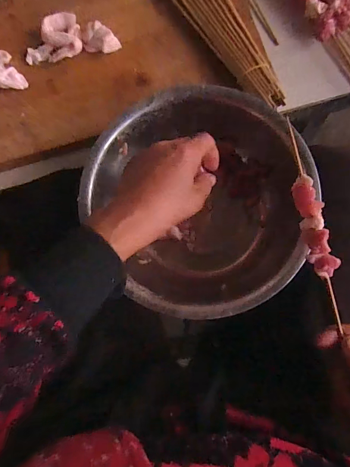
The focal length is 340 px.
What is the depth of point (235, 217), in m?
0.320
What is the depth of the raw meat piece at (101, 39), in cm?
38.6
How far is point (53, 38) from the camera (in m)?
0.380
